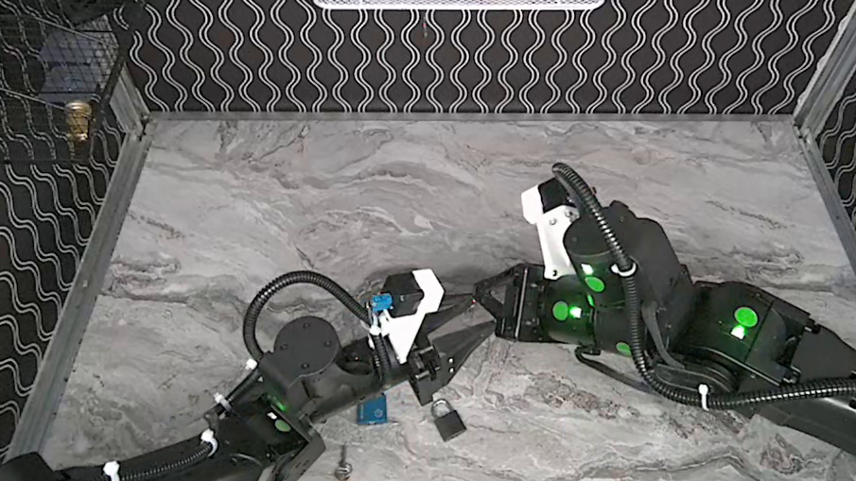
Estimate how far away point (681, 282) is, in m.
0.515
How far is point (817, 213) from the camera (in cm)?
110.2
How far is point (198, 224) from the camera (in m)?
1.083
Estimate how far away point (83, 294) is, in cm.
105.7
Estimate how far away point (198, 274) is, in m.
1.028
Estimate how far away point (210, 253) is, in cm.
104.9
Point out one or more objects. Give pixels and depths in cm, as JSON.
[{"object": "black wire mesh basket", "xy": [30, 52], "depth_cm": 95.6}, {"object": "brass padlock in basket", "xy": [78, 110], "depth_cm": 82.4}]
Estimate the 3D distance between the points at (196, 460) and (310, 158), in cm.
67.2
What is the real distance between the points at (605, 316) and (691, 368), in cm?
6.9
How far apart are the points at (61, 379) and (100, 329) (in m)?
0.078
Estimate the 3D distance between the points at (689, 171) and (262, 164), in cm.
70.0
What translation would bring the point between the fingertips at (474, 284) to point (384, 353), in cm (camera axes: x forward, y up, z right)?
-1.0, -6.5, -8.7
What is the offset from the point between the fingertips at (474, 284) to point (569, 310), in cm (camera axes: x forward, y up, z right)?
-11.5, -0.6, 7.2
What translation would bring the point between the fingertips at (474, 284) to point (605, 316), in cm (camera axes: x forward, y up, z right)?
-16.6, -0.1, 8.8
